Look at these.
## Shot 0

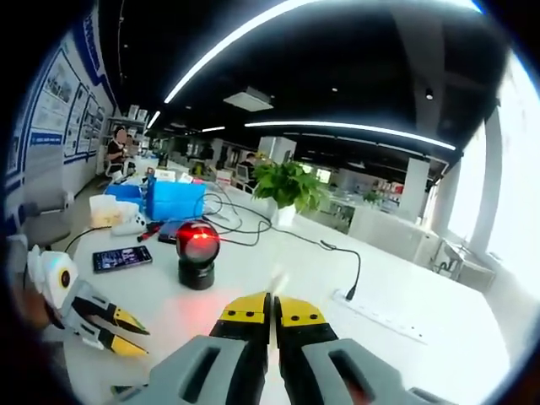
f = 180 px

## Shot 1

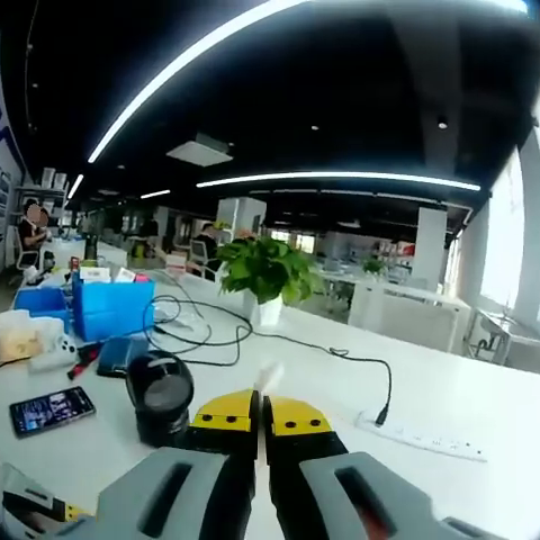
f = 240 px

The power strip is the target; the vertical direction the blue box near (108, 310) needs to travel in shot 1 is down.
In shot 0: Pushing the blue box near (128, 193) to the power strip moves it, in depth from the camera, closer
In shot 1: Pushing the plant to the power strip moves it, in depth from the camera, closer
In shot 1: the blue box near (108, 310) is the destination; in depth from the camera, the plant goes closer
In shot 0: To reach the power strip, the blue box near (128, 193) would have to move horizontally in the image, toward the right.
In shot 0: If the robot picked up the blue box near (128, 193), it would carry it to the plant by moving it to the right in the frame.
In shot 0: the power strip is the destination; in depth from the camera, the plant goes closer
